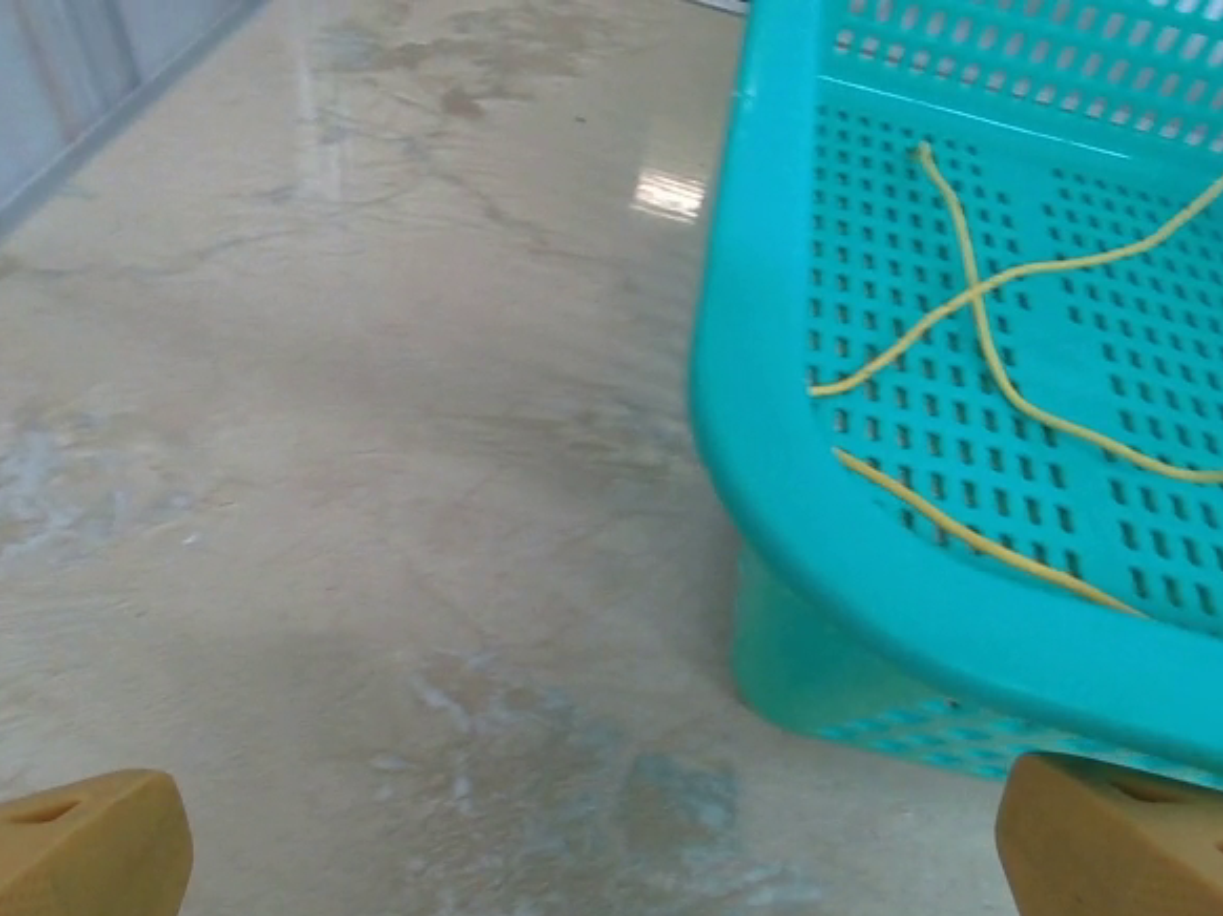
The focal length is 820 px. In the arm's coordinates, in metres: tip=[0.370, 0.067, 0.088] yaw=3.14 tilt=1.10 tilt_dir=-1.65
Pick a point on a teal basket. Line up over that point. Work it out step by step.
Teal basket: at (1079, 120)
Spot straight below the gripper: (522, 912)
Error right in the image ≈ 0.202 m
Error up in the image ≈ 0.281 m
Image right, in the arm's axes = (cos(yaw), sin(yaw)) = (cos(3.14), sin(3.14)) = (-1.000, 0.002)
Image up, in the arm's axes = (-sin(yaw), cos(yaw)) = (-0.002, -1.000)
Move = error right · image right + error up · image up = 0.202 · (-1.000, 0.002) + 0.281 · (-0.002, -1.000) = (-0.203, -0.281) m
Target = tip + move = (0.370, 0.067) + (-0.203, -0.281) = (0.167, -0.214) m
Distance to move = √((-0.203)² + (-0.281)²) = 0.347 m
Already lined up (within 0.02 m)? 0.347 ≥ 0.02, so no
